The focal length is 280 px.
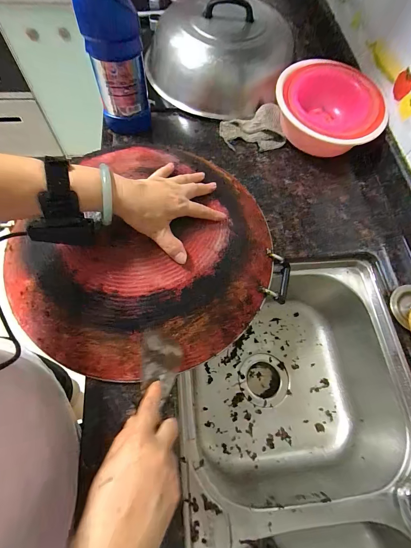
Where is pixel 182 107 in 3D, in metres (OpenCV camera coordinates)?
(-0.056, -0.396, 0.657)

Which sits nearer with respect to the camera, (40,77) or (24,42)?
(24,42)

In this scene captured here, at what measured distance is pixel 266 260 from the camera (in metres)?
0.482

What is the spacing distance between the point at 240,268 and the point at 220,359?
0.288 metres

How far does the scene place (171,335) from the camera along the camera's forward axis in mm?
380

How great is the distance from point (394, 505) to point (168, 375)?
0.383m

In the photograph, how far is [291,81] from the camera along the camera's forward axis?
2.001 ft

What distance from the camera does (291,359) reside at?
64.6 cm

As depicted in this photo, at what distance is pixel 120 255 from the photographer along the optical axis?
359mm

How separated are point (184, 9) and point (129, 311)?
2.402 ft

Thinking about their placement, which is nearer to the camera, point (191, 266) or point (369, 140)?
point (191, 266)

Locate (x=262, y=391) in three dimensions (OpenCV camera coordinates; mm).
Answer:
(132, 271, 635)

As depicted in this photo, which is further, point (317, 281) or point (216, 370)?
point (216, 370)

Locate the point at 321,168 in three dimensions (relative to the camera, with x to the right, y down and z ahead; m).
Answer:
(0.259, -0.236, 0.615)

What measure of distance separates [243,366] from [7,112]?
149.8cm

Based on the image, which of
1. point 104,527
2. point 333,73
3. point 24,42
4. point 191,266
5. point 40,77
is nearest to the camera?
point 104,527

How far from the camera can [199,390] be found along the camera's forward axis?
0.594 meters

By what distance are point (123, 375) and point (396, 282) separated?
20.02 inches

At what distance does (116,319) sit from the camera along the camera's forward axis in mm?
366

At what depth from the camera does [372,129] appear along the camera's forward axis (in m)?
0.558

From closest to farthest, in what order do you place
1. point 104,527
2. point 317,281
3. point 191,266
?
point 104,527 → point 191,266 → point 317,281

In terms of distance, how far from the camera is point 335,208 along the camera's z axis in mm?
578

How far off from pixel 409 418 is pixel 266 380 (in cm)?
27.3
